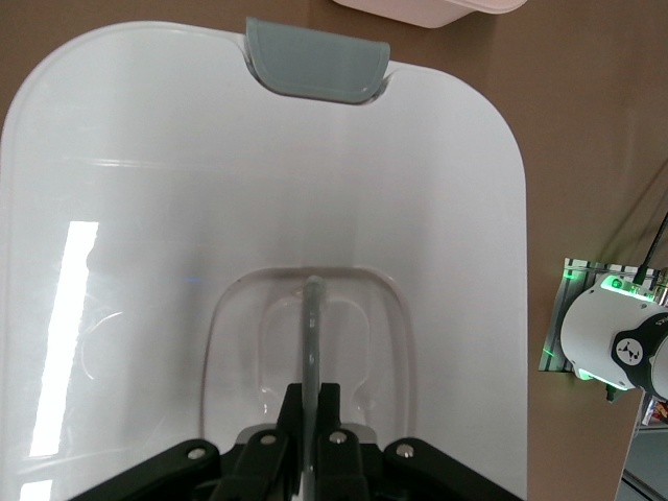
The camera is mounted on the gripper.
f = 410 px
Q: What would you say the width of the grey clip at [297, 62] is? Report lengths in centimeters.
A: 2.9cm wide.
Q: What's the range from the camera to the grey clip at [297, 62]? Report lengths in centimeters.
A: It's 18.6cm away.
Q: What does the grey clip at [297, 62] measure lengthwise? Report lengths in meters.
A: It comes to about 0.062m.
